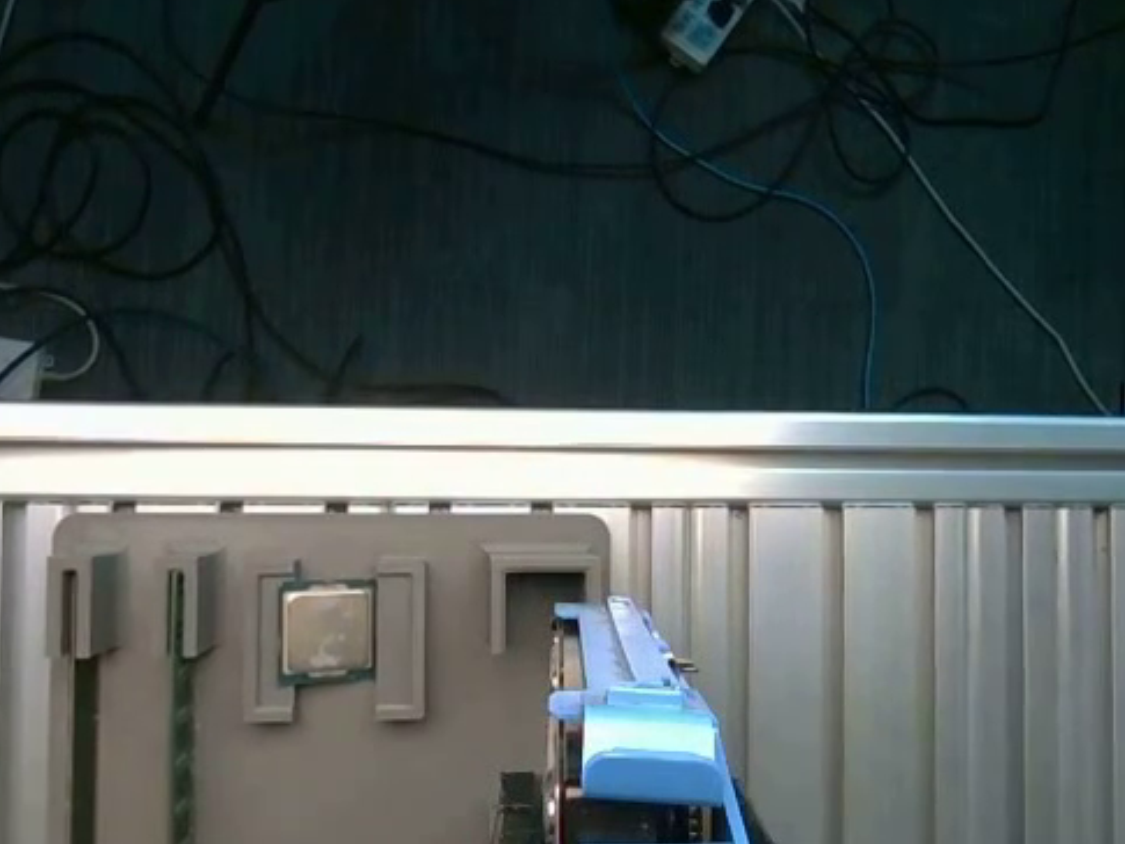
Between the power strip at <717, 8> and the green memory stick at <186, 747>, the one closer to the camera is the green memory stick.
The estimated width of the square processor chip at <325, 636> is 32 mm.
When the grey fixture tray at <460, 780> and the disk at <639, 817> are compared by distance to the camera, the closer is the disk.
